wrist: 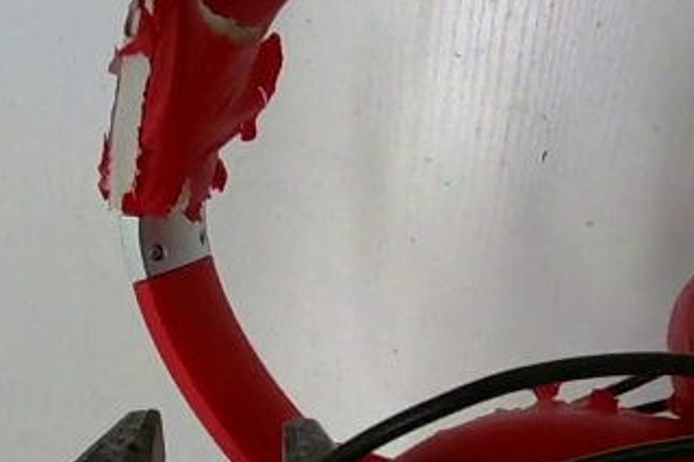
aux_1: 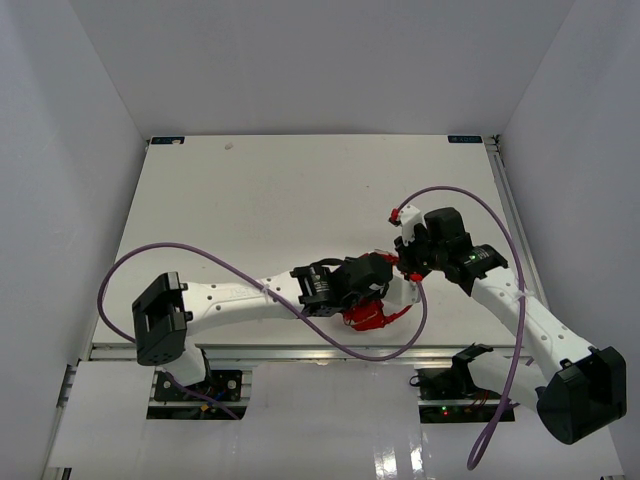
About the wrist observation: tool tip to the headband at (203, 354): 0.03 m
